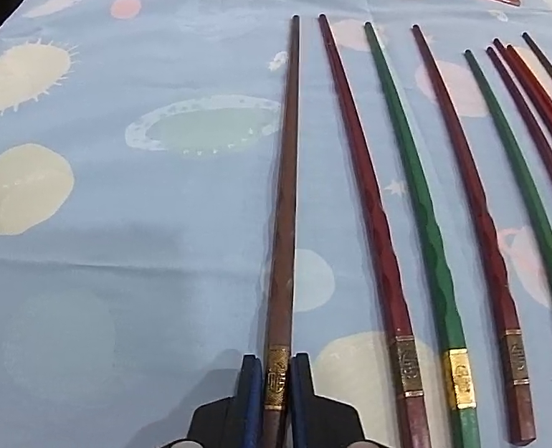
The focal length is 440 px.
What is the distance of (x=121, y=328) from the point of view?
0.434ft

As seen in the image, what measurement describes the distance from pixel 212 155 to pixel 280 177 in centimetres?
2.9

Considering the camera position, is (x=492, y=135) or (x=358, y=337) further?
(x=492, y=135)

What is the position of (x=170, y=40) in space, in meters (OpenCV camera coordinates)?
(-0.058, -0.102, 0.225)

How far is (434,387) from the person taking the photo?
0.416 feet

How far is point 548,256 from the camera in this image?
156mm

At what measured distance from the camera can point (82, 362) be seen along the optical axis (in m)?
0.124

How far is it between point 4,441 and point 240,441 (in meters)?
0.087

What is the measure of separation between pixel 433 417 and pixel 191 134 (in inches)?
5.65

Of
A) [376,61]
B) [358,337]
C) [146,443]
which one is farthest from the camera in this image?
[376,61]

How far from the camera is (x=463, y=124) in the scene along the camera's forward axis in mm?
200

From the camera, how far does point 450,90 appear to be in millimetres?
215

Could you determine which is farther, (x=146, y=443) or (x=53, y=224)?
(x=53, y=224)

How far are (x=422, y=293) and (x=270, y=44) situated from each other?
155 mm

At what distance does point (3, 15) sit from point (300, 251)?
629 millimetres

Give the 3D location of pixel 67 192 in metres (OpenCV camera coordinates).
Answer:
(-0.083, -0.014, 0.162)

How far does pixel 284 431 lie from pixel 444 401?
5.2 cm

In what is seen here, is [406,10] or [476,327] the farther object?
[406,10]

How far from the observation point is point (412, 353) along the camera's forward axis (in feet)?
0.430

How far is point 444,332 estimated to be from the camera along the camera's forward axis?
0.136m

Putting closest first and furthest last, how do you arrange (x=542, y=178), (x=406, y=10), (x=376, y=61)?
1. (x=542, y=178)
2. (x=376, y=61)
3. (x=406, y=10)

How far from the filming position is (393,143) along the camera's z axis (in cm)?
18.8

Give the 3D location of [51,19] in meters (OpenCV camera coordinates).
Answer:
(-0.146, -0.137, 0.242)
